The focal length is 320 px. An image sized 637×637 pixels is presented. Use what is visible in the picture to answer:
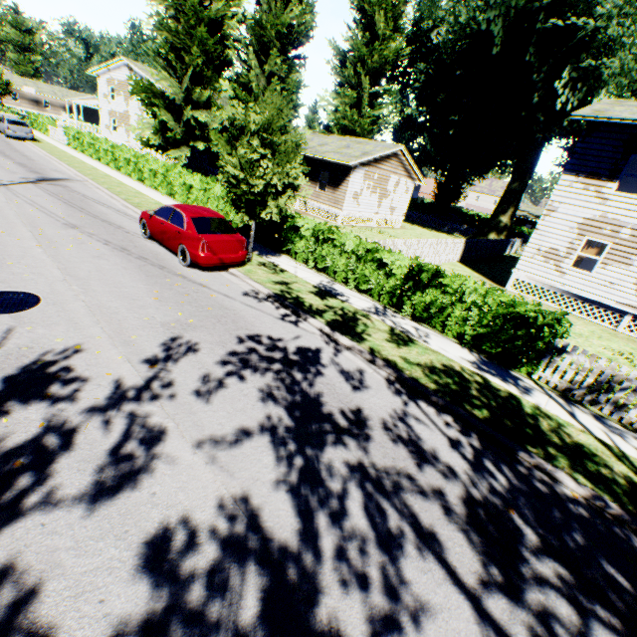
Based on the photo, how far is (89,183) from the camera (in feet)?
61.5

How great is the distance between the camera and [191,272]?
10055 millimetres

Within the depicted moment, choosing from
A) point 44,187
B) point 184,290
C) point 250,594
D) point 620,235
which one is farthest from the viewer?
point 44,187

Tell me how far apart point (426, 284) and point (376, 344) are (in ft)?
12.6

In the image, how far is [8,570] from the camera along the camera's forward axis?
285 centimetres

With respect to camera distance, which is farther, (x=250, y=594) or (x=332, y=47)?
(x=332, y=47)

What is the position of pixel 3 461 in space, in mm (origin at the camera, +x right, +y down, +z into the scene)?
(-3643, 1652, 3684)

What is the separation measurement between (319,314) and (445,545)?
611 cm

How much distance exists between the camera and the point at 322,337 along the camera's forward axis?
810cm

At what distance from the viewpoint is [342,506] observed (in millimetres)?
4117

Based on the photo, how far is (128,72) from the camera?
3869 cm

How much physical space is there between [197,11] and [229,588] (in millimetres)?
36221

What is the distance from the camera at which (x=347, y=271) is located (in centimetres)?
1176

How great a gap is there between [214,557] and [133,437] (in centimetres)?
197

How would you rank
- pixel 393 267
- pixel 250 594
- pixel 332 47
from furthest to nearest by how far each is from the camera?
pixel 332 47 > pixel 393 267 > pixel 250 594

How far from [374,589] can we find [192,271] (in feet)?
30.5

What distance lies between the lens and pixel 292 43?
2286 cm

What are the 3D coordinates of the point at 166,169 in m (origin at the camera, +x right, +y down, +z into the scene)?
(-8.80, -8.63, 18.47)

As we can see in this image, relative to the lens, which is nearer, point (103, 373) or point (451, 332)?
point (103, 373)

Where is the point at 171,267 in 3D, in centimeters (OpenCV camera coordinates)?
(-463, -162, 1005)

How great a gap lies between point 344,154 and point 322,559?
1006 inches

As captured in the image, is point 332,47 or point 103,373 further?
point 332,47

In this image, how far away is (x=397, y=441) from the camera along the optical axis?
5.39 metres
